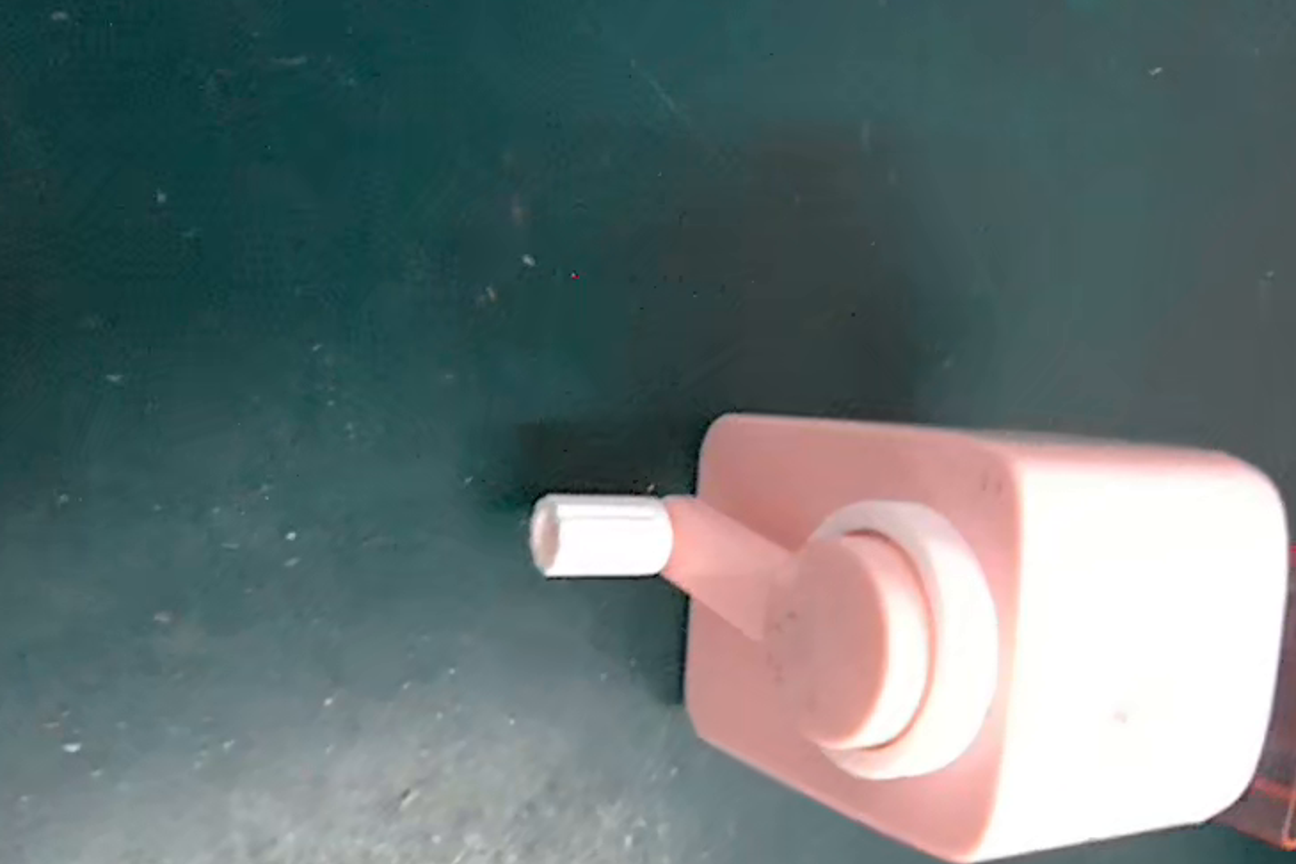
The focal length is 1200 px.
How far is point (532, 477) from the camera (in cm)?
19.2
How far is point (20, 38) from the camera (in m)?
0.145
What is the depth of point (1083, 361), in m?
0.263
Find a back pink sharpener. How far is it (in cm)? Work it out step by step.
Location: (985, 628)
Endpoints: (889, 834), (919, 428)
Size in the image = sqrt((919 - 889)^2 + (834 - 428)^2) = 407 px
Physical size: about 5.3 cm
Distance from the camera = focal length * physical size / size in the image = 1200 * 5.3 / 407 = 15.6 cm
